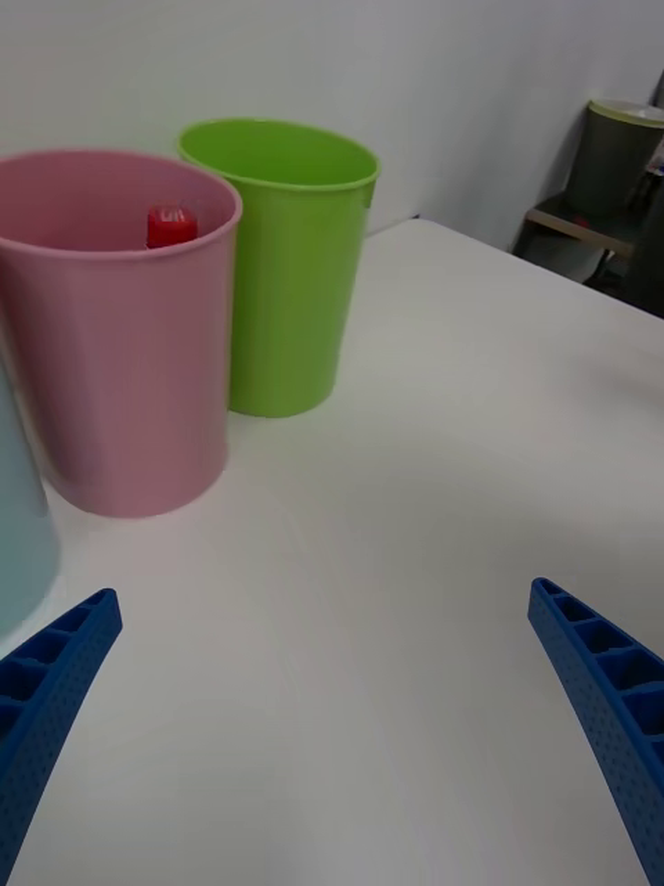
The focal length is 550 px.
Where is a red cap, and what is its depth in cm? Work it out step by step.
Pixel: (162, 226)
Edges: (148, 226), (197, 226)
Size in pixels = 197 - 148 = 49 px
Actual size ~ 2.9 cm
Distance from the camera = focal length * actual size / size in pixels = 550 * 2.9 / 49 = 32.6 cm
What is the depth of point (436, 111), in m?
0.843
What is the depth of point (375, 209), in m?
0.853
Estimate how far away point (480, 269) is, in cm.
84.7
